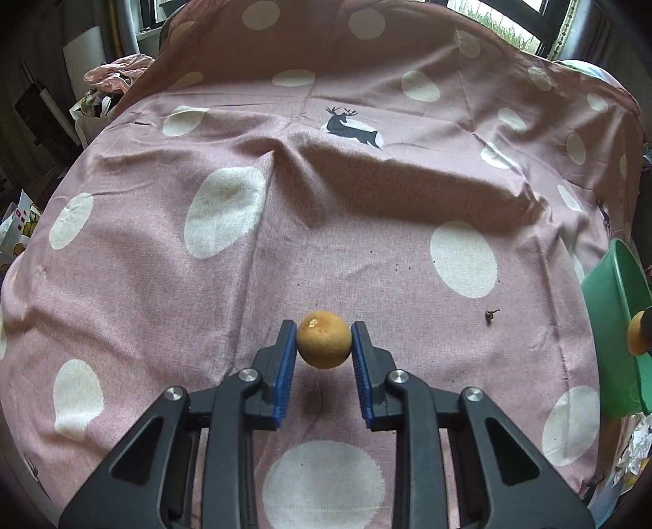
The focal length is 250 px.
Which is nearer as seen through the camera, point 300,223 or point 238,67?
point 300,223

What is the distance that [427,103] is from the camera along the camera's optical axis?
0.286m

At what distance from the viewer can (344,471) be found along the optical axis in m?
0.100

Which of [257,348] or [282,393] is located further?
[257,348]

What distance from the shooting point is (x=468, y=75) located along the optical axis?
0.292m

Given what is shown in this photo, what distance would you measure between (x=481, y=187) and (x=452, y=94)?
0.802 feet

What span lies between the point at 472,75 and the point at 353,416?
0.522 meters

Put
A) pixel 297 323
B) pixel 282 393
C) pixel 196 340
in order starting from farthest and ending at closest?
pixel 297 323, pixel 196 340, pixel 282 393

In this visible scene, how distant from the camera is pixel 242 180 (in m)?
0.148

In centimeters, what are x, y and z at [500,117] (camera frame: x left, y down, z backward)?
(-30.2, -26.0, -29.9)

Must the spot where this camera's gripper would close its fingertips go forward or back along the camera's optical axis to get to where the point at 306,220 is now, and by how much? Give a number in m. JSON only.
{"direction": "forward", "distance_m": 0.040}

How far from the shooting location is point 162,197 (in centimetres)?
16.9

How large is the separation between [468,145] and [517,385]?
0.282 meters

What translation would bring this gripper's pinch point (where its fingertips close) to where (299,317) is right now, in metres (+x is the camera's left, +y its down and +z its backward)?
(0.015, -0.006, -0.009)

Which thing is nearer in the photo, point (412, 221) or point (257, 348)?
point (257, 348)

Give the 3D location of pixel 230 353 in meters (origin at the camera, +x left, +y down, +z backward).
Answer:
(0.043, 0.039, -0.101)

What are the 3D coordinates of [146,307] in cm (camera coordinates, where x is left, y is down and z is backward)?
(11.6, 2.6, -12.8)

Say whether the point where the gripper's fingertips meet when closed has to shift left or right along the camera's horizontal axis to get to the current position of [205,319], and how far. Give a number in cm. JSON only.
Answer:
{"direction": "left", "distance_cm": 5.9}

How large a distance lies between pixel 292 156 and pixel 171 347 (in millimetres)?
145

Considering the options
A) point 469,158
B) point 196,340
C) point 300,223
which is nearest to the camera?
point 196,340

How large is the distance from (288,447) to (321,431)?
0.066ft

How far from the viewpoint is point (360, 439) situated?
0.361 ft

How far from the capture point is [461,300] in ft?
0.519

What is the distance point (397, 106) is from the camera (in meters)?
0.280

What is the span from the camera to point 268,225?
149 millimetres

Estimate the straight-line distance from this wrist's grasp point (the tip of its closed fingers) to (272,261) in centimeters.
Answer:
5.1

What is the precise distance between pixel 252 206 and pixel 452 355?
6.07 inches
